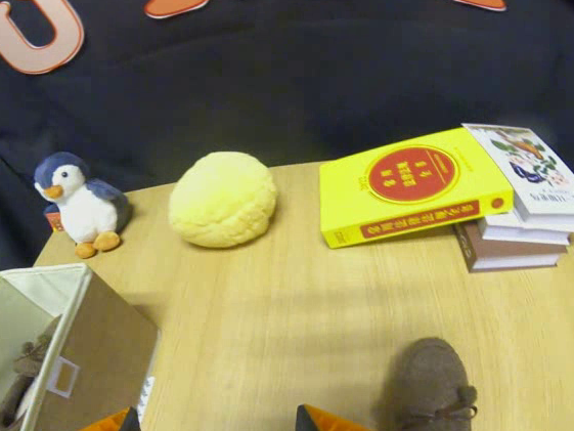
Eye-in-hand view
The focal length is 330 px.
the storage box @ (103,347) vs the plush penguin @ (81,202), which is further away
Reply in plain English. Looking at the storage box @ (103,347) and the plush penguin @ (81,202), the one further back is the plush penguin.
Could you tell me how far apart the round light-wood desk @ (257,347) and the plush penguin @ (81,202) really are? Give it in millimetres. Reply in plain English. Going straight from the round light-wood desk @ (257,347) to the plush penguin @ (81,202) covers 422mm.
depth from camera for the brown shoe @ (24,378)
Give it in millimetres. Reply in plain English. The brown shoe @ (24,378) has a depth from the camera of 291mm.
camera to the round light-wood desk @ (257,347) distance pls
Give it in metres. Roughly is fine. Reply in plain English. Seen from the camera, the round light-wood desk @ (257,347) lies at a depth of 0.38m.
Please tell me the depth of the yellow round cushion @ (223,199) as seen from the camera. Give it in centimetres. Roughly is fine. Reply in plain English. In camera coordinates, the yellow round cushion @ (223,199) has a depth of 45cm.
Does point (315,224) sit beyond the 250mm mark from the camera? yes
